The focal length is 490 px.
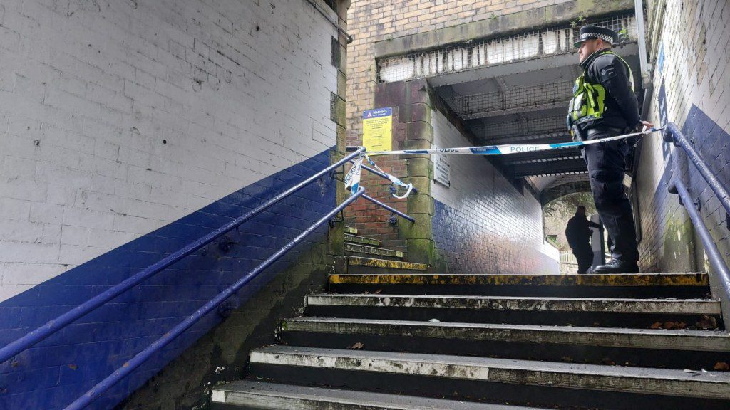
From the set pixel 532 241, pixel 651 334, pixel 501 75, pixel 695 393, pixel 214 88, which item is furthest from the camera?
pixel 532 241

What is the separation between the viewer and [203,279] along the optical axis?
10.2 feet

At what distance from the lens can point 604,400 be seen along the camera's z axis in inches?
93.0

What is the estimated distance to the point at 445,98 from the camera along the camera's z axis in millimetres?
8023

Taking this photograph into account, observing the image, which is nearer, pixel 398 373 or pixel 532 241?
pixel 398 373

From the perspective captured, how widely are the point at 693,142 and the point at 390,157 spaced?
440 cm

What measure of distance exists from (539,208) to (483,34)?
11.3m

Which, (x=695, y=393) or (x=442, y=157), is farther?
(x=442, y=157)

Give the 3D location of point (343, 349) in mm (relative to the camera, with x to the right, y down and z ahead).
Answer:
(-150, 998, 3340)

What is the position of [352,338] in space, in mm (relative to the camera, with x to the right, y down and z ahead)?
(-87, 932, 3385)

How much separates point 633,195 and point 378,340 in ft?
30.0

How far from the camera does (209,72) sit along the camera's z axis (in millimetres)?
3182

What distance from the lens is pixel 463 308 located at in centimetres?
340

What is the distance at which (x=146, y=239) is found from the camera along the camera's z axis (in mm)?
2670

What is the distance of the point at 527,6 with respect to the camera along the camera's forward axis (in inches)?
260

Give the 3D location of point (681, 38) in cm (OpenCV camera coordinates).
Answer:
(211, -111, 324)

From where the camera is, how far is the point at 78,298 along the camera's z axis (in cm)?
230

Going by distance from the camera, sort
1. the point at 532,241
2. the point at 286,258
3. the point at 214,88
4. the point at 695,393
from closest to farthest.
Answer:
the point at 695,393 < the point at 214,88 < the point at 286,258 < the point at 532,241

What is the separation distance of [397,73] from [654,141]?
11.6 ft

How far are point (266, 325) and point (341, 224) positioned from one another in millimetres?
1377

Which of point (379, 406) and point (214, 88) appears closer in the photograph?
point (379, 406)

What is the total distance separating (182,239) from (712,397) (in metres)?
2.83

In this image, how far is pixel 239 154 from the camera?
11.2 ft
